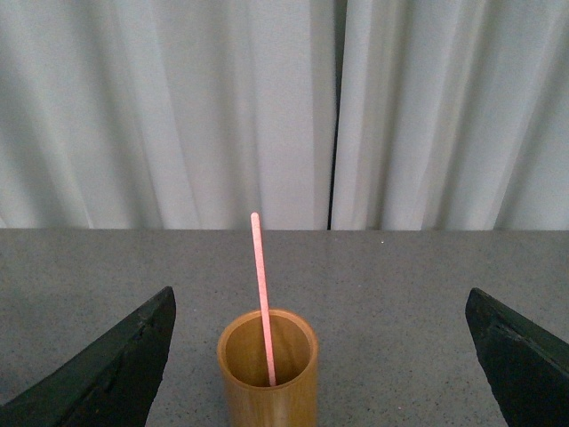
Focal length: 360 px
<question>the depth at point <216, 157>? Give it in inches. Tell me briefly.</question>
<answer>The camera sees point <216, 157> at a depth of 24 inches.</answer>
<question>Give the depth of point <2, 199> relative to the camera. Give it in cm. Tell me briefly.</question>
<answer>The z-distance from the camera to point <2, 199> is 67 centimetres.</answer>
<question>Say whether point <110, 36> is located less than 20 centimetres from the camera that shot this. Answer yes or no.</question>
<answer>No</answer>
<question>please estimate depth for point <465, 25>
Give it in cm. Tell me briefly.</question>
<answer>The depth of point <465, 25> is 50 centimetres.</answer>
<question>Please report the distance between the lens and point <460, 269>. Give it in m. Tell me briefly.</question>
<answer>The estimated depth of point <460, 269> from the camera is 0.57 metres.</answer>
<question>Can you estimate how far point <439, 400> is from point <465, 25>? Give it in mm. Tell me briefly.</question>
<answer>The distance from point <465, 25> to point <439, 400> is 492 millimetres.</answer>
